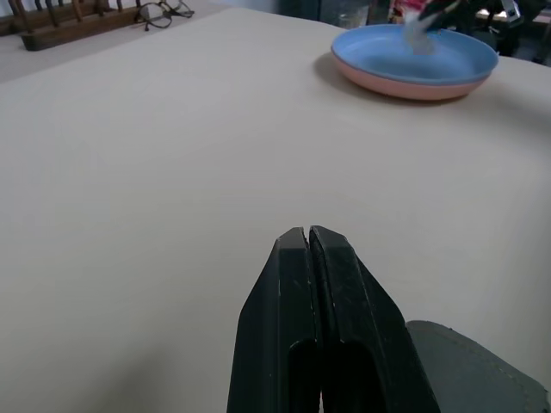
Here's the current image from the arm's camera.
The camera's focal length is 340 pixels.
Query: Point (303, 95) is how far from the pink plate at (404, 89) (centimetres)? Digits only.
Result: 10.2
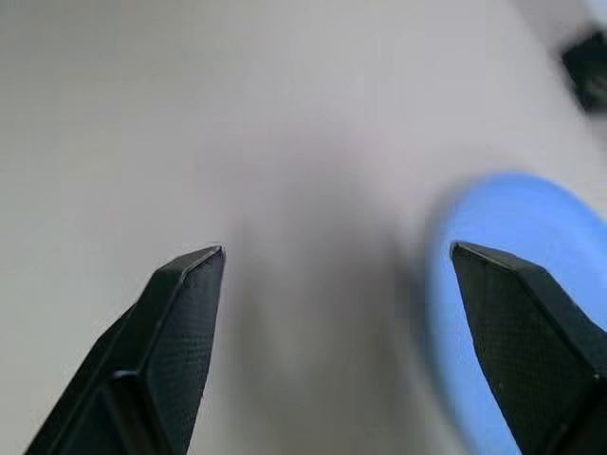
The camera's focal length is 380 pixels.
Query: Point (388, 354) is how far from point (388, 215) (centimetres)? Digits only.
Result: 7.0
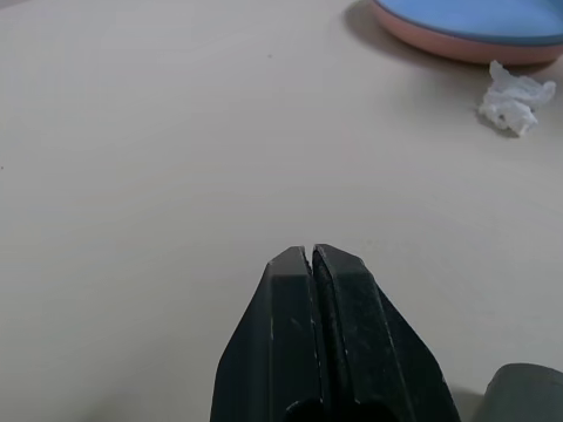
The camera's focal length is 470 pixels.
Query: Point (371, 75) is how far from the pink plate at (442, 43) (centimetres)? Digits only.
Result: 6.1
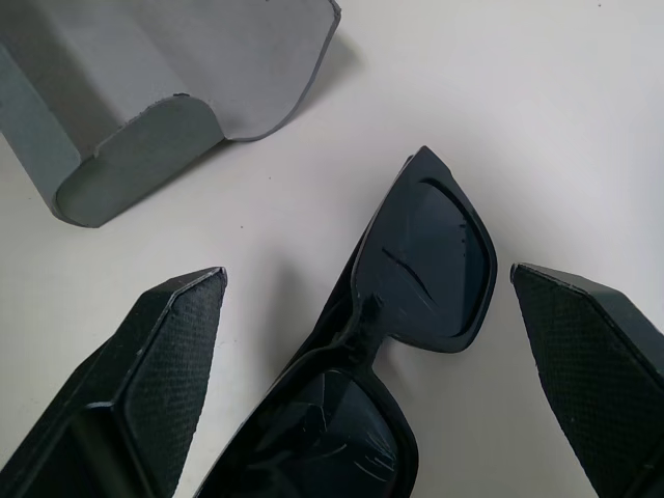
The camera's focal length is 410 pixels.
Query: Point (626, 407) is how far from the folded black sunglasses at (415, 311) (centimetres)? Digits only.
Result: 5.7
